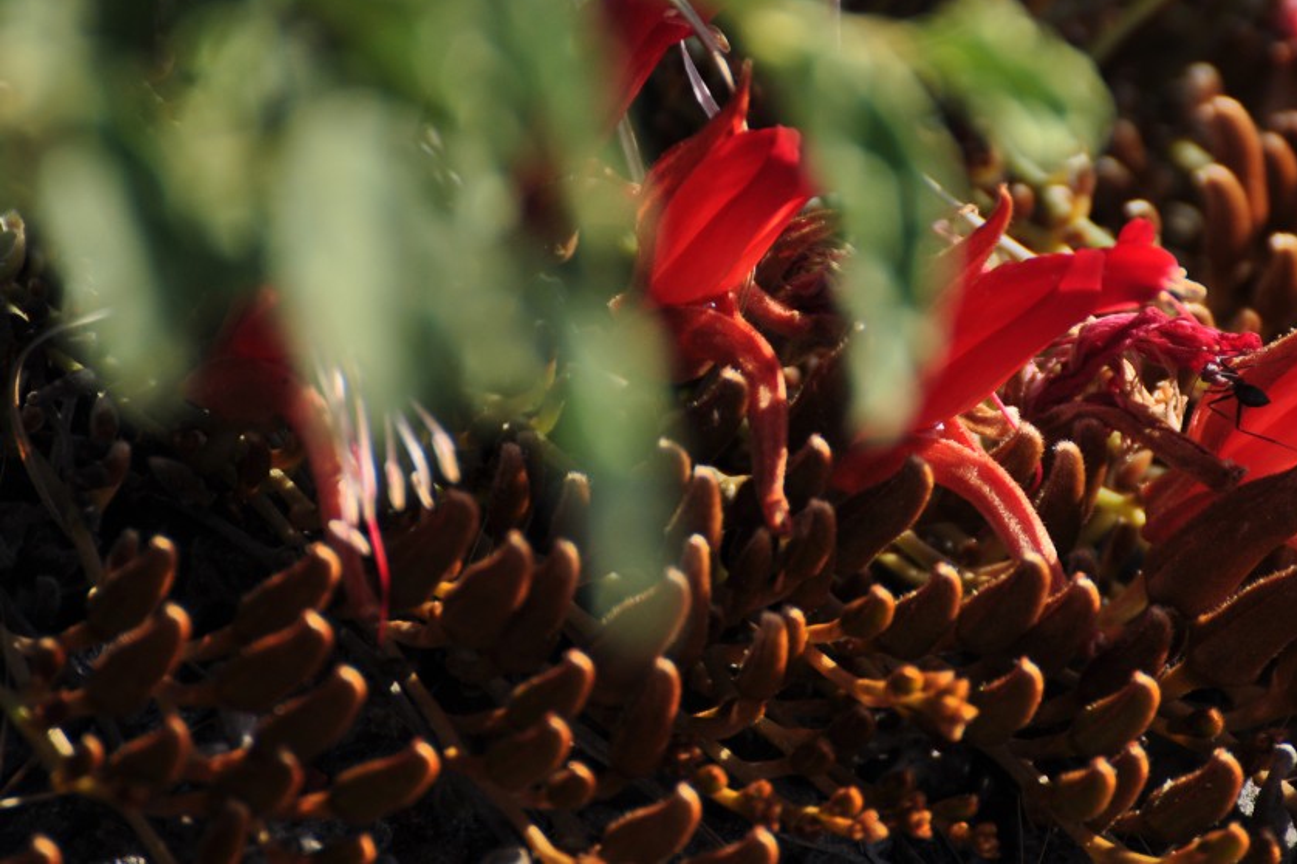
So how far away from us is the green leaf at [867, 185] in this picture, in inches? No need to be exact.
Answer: approximately 6 in
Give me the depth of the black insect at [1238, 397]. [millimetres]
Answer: approximately 211 mm
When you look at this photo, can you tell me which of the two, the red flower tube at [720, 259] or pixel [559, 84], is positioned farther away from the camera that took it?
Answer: the red flower tube at [720, 259]
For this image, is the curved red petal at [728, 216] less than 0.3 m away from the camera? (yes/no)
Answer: yes
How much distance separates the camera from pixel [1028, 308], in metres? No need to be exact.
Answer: approximately 0.20 m
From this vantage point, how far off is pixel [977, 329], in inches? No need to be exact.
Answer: approximately 8 in
